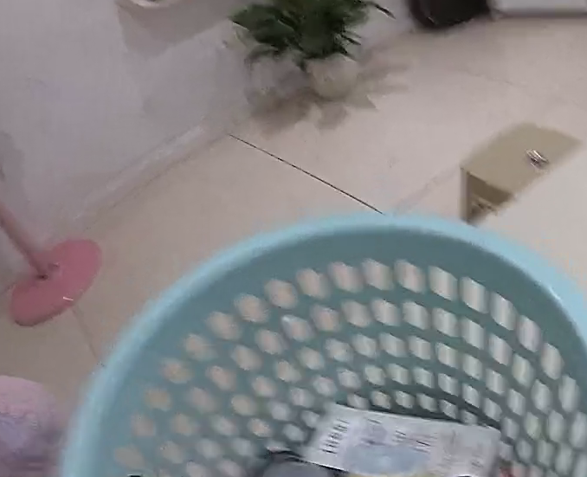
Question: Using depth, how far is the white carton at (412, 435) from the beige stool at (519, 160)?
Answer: 2.5 feet.

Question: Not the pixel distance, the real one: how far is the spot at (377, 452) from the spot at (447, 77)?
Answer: 5.8 feet.

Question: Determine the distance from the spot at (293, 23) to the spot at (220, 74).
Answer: 1.1 feet.

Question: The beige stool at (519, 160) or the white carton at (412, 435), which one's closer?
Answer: The white carton.

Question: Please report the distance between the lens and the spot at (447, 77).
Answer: 6.0 feet.

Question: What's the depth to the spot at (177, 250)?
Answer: 5.0 feet.

